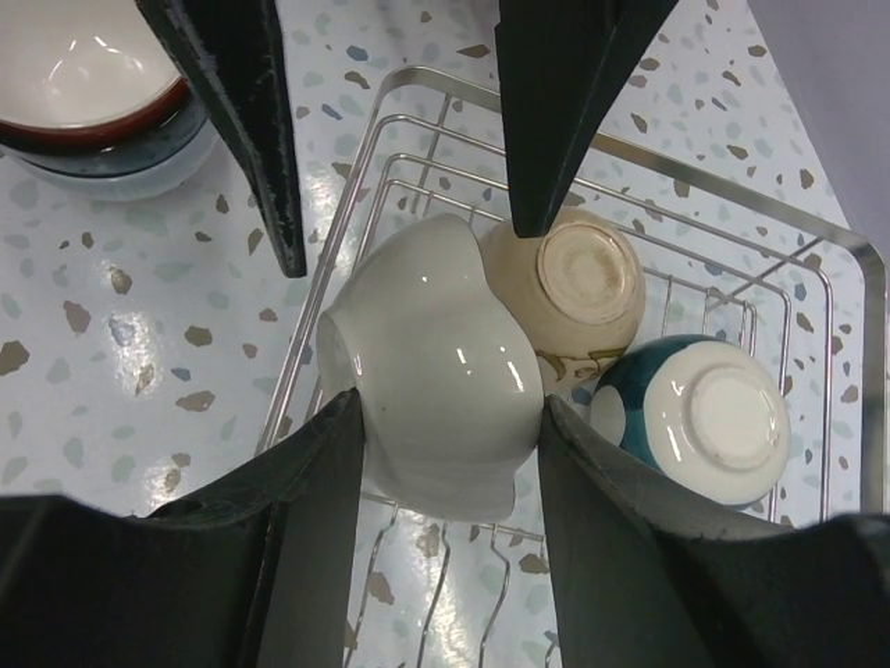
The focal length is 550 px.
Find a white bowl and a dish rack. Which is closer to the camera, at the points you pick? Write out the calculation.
White bowl: pixel (415, 333), depth ≈ 14.2 cm
Dish rack: pixel (422, 569), depth ≈ 32.8 cm
Depths: 14.2 < 32.8
Closer: white bowl
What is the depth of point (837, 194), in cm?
47.5
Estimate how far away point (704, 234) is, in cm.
43.2
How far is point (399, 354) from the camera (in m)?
0.142
